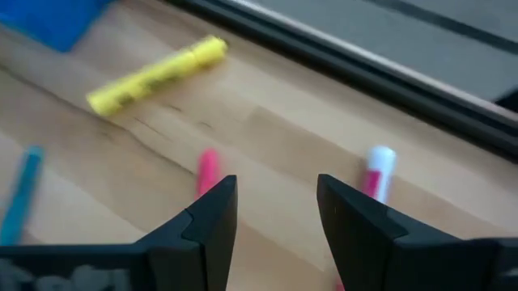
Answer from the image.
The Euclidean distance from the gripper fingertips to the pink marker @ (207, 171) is 0.101 m.
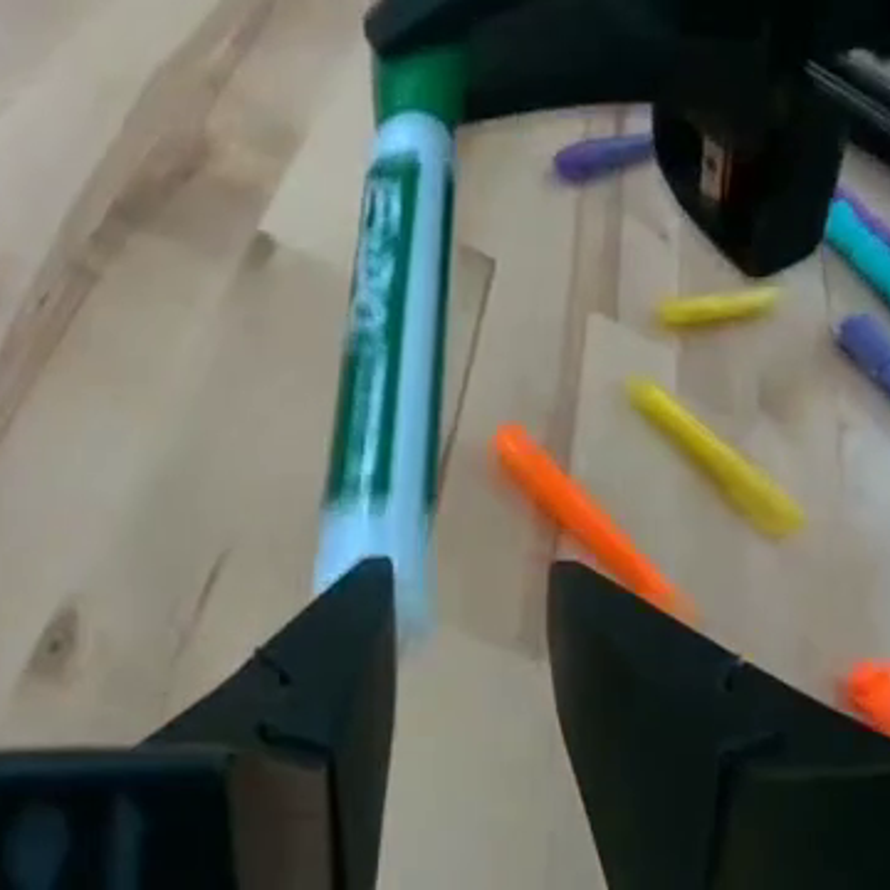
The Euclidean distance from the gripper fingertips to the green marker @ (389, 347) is 0.044 m.
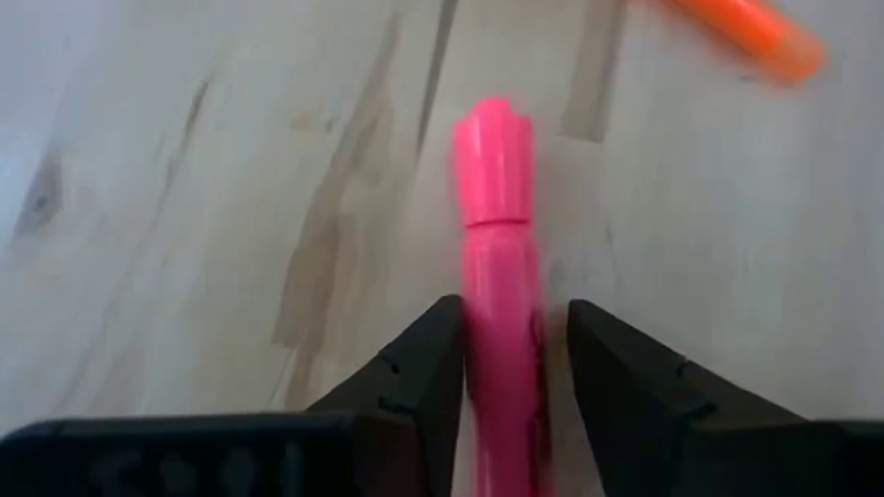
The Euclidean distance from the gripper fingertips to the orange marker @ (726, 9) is 0.093 m.
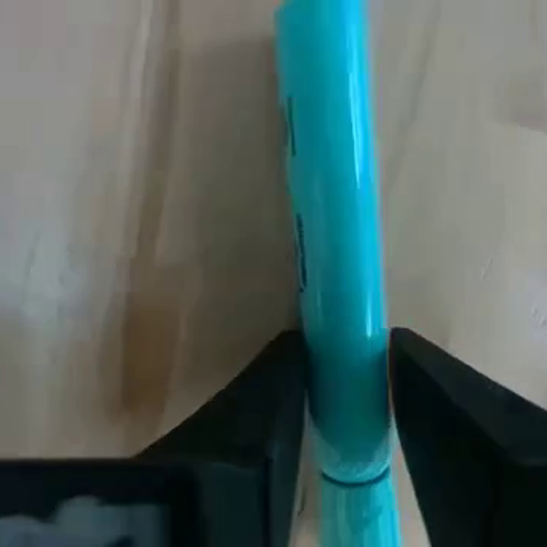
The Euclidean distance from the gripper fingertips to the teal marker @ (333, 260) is 0.028 m.
